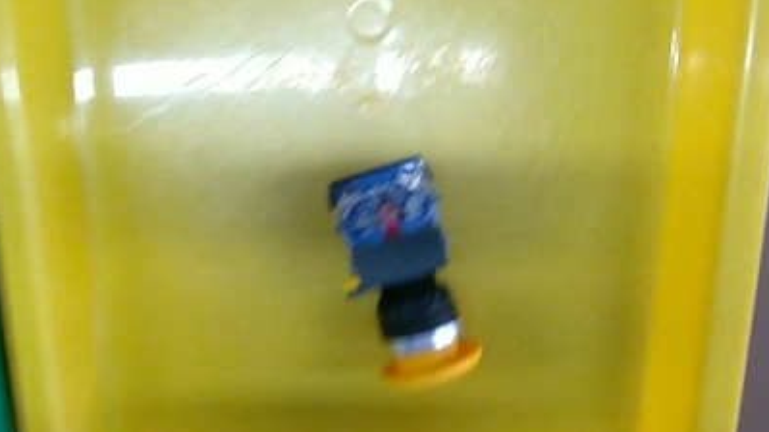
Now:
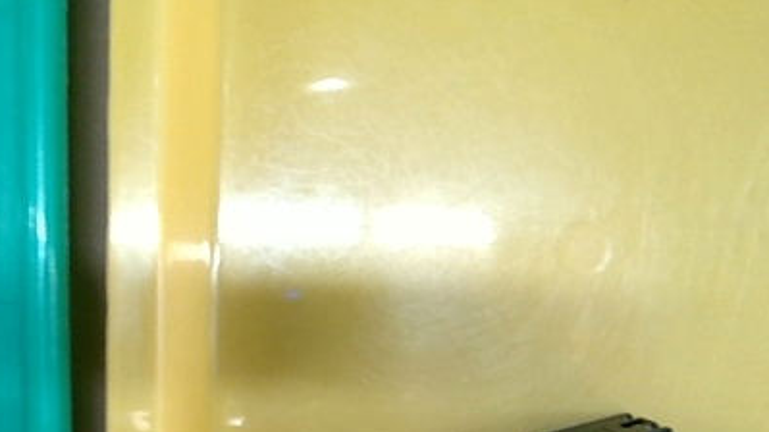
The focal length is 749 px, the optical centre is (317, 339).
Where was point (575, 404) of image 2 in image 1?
[370, 151]
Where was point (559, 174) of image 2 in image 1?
out of view
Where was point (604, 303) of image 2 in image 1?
[388, 65]
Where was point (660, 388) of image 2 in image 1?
[439, 135]
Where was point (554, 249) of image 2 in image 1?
[343, 21]
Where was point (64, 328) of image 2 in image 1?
out of view
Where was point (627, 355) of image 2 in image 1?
[410, 109]
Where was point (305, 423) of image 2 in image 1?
[156, 177]
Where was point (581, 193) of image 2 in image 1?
out of view
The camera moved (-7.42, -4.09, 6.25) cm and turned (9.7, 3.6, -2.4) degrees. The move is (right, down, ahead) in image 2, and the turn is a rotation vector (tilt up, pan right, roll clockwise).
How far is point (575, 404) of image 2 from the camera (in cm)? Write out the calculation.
Same point in image 1: (370, 151)
Lens distortion: small
Without the rotation = (370, 151) rotated by (-9.7, -3.6, 2.4) degrees = (327, 283)
Shift in x = 327 − 575 = -248 px
Pixels from centre = 327 − 317 = 10 px
Depth = (focal length × move right − pixels from centre × move ahead) ÷ shift = (749 × (-7.42) − 10 × 6.25) ÷ (-248) = (-5557.58 − 62.5) ÷ (-248) = -5620.08 ÷ (-248) = 22.7 cm
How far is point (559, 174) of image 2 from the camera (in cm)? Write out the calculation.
Same point in image 1: out of view, so can't triangulate
Estimated depth ≈ 21.8 cm
